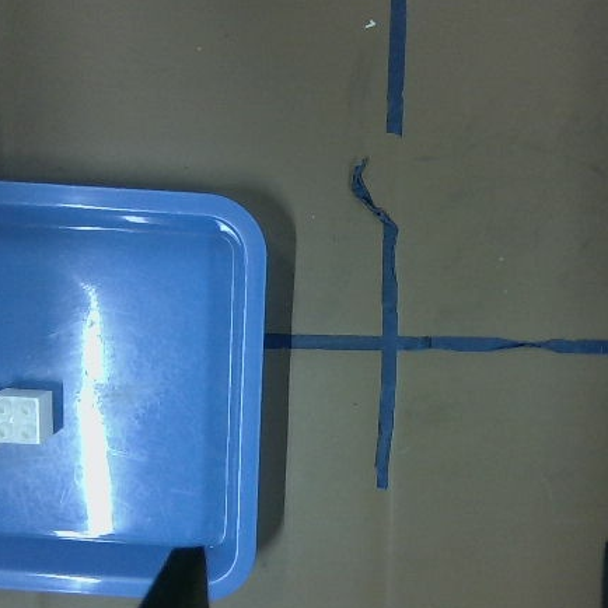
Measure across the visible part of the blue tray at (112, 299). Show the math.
True size ≈ 26.1 cm
Edge pixels: (71, 590), (84, 188)
Size in pixels = √((84 − 71)² + (590 − 188)²) = 402 px
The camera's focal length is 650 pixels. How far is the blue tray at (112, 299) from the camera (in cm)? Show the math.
Distance from the camera = focal length × true size / size in pixels = 650 × 26.1 / 402 = 42.2 cm
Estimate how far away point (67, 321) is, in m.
0.429
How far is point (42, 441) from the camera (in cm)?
42.7
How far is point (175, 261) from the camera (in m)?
0.422
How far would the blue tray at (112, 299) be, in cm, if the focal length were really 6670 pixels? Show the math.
Distance from the camera = focal length × true size / size in pixels = 6670 × 26.1 / 402 = 433.1 cm
